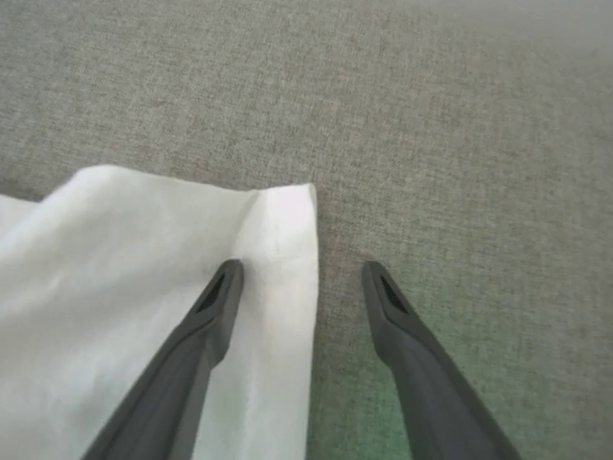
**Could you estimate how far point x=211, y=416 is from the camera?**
The depth is 0.087 meters.

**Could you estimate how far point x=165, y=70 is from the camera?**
The depth is 0.118 meters.

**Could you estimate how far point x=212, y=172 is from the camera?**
The depth is 0.108 meters.

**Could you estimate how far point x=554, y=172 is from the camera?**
The depth is 0.127 meters.

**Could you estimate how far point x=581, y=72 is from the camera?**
The depth is 0.146 meters.

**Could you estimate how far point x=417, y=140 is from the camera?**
The depth is 0.122 meters.

